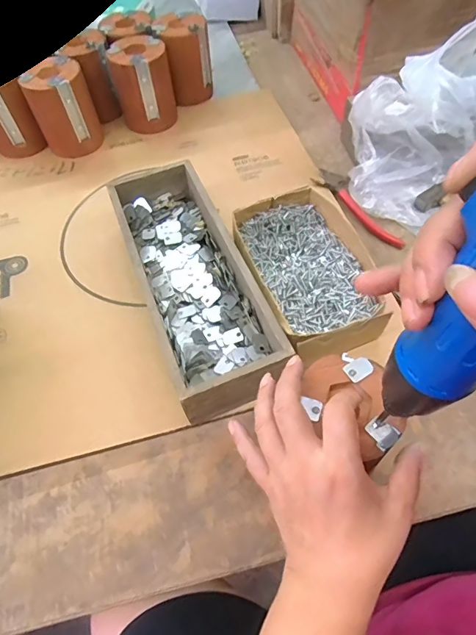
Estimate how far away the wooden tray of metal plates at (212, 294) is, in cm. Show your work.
Edge pixels: (163, 166), (245, 404)
Physical size ~ 25.8 cm
Size in pixels = sqrt((245 - 163)**2 + (404 - 166)**2) = 252 px
Focal length ~ 420 px
Depth = focal length * physical size / size in pixels = 420 * 25.8 / 252 = 43.0 cm
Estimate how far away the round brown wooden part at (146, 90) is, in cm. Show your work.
Edge pixels: (132, 36), (151, 134)
Physical size ~ 14.2 cm
Size in pixels = sqrt((151 - 132)**2 + (134 - 36)**2) = 100 px
Depth = focal length * physical size / size in pixels = 420 * 14.2 / 100 = 59.6 cm
